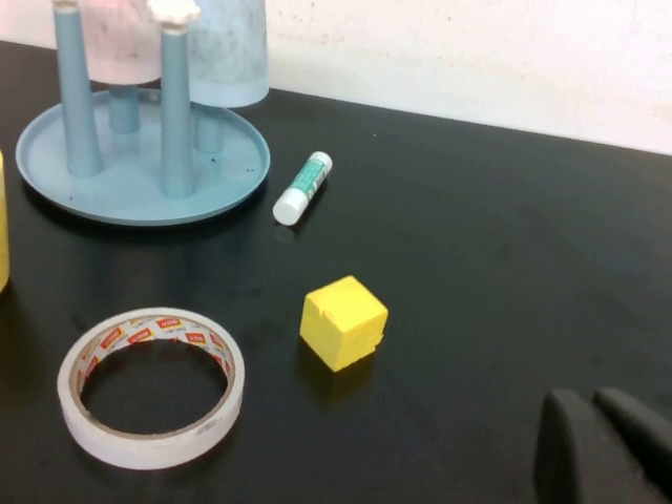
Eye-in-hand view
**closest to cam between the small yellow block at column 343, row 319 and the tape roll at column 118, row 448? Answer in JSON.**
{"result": "tape roll"}

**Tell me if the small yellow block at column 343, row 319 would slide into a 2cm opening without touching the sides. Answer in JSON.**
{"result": false}

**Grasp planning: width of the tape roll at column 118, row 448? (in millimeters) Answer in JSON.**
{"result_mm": 86}

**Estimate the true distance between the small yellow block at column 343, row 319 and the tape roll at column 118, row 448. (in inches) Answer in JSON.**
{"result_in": 5.1}

